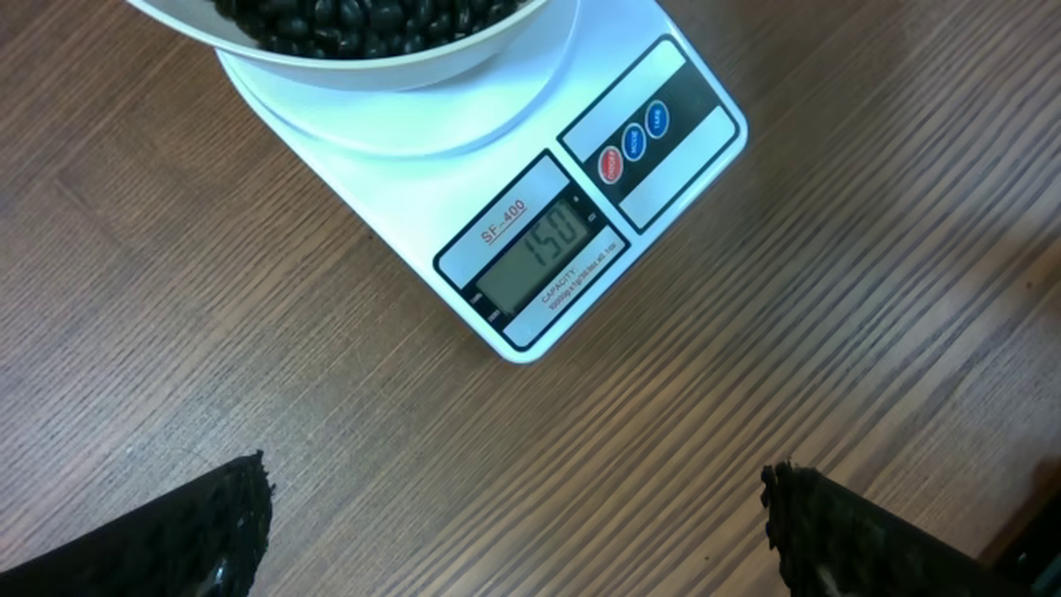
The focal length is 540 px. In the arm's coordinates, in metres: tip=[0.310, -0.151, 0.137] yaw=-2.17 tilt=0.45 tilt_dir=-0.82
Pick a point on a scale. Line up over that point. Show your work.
Scale: at (547, 166)
Where the gripper would land: (494, 368)
Error right in the picture ~ 0.021 m
Error up in the picture ~ 0.087 m
Picture right, in the arm's axes = (cos(yaw), sin(yaw)) = (cos(-2.17), sin(-2.17)) = (-0.564, -0.826)
Picture up, in the arm's axes = (-sin(yaw), cos(yaw)) = (0.826, -0.564)
Move = error right * picture right + error up * picture up = 0.021 * (-0.564, -0.826) + 0.087 * (0.826, -0.564) = (0.060, -0.066) m
New position = tip + move = (0.310, -0.151) + (0.060, -0.066) = (0.370, -0.217) m
Distance to move = sqrt(0.060**2 + (-0.066)**2) = 0.089 m
Already lined up (within 0.02 m)? 0.089 >= 0.02, so no
